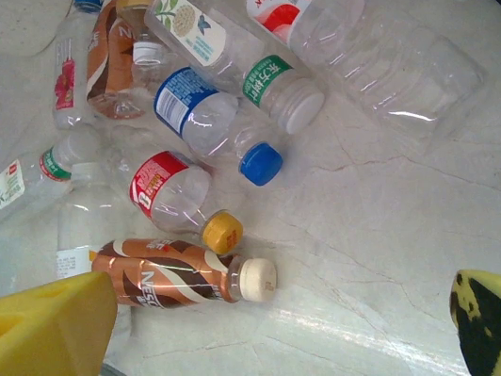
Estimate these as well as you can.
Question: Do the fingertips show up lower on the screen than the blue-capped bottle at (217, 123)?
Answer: yes

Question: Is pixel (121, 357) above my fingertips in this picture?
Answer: no

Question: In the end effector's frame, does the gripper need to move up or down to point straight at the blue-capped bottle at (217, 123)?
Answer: down

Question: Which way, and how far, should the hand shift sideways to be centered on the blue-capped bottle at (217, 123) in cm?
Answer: left 4.7 cm

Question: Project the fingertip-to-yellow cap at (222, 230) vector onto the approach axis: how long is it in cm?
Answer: approx. 15.7 cm

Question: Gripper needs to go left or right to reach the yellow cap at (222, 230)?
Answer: left

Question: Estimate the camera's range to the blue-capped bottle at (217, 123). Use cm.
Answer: approx. 28.1 cm

